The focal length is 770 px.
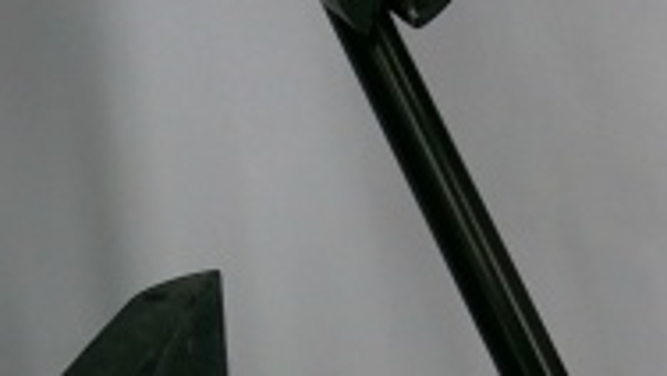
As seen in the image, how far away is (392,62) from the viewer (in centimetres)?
10.0

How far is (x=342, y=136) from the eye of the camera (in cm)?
21.2

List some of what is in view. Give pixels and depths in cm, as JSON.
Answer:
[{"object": "black utensil", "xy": [502, 324], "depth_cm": 8.9}]

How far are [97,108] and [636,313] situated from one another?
0.170 meters

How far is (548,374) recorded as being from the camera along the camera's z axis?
3.43 inches

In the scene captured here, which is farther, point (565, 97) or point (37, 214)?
point (565, 97)

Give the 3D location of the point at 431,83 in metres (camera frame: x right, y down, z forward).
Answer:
(0.029, -0.030, 0.230)

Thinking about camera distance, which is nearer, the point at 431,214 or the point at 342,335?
the point at 431,214

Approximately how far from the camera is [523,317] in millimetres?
90

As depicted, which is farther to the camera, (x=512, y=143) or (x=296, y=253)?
(x=512, y=143)

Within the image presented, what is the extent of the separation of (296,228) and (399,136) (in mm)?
103

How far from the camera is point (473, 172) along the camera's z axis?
0.227m

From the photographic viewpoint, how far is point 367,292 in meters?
0.201

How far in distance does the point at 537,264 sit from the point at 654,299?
0.049 m

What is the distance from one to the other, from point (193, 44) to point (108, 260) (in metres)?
0.060

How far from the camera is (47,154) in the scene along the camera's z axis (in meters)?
0.179

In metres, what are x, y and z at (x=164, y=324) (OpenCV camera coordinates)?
(-0.017, 0.014, 0.081)

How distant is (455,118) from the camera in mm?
230
